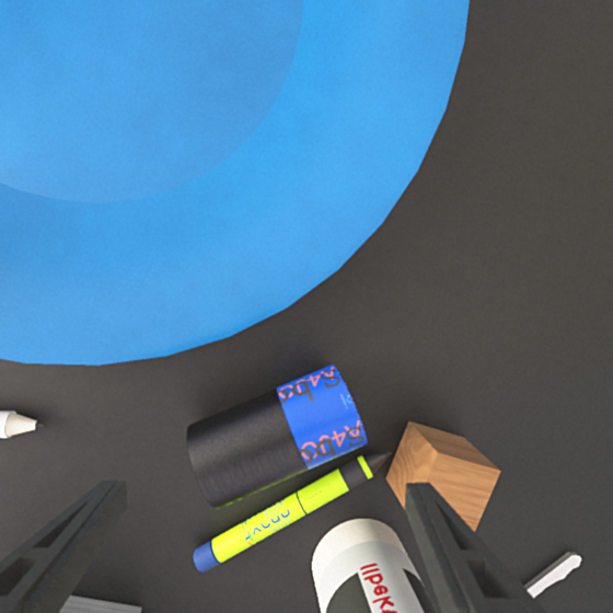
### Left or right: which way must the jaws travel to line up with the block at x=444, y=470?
Right.

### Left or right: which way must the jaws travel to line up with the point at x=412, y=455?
Right.

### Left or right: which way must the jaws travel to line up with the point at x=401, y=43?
Right.

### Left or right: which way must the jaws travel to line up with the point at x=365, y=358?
Right.

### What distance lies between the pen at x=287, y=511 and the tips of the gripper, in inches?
3.0 inches.

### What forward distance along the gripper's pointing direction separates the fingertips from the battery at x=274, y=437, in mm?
36 millimeters.

